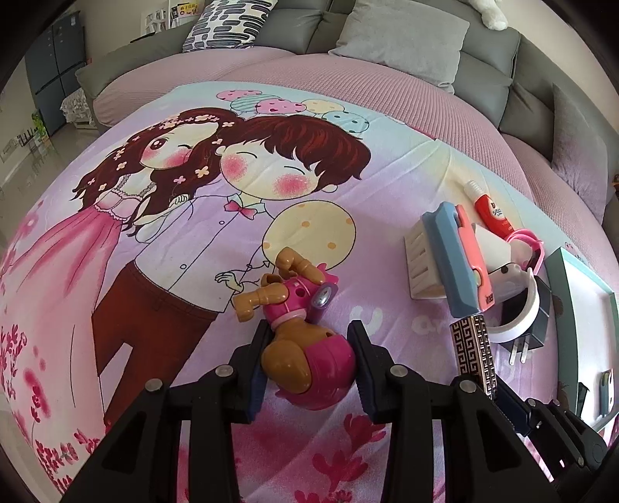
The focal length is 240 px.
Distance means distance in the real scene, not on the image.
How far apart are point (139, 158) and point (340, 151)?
211mm

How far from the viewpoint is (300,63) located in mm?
419

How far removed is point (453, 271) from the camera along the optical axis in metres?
0.11

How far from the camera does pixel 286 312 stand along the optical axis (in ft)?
0.34

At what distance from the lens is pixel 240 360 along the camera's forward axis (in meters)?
0.09

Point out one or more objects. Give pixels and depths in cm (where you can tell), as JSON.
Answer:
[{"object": "cartoon bedspread", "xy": [194, 232], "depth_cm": 15.5}, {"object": "patterned bar", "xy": [474, 348], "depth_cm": 10.9}, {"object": "grey sofa", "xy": [294, 31]}]

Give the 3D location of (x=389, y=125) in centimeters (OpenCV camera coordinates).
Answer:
(10.7, -18.6, 26.1)

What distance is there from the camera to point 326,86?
340mm

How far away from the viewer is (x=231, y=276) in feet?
0.46

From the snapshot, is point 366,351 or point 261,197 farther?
point 261,197

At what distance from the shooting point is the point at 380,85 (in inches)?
14.63

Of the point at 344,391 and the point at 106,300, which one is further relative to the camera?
the point at 106,300

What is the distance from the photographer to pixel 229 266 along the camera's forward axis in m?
0.14

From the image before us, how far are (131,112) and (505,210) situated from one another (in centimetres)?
96.2

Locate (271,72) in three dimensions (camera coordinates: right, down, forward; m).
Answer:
(-0.078, -0.409, 0.374)

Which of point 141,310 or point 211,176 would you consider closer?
point 141,310

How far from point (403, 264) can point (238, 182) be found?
0.14 m

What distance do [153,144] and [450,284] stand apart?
0.30 metres
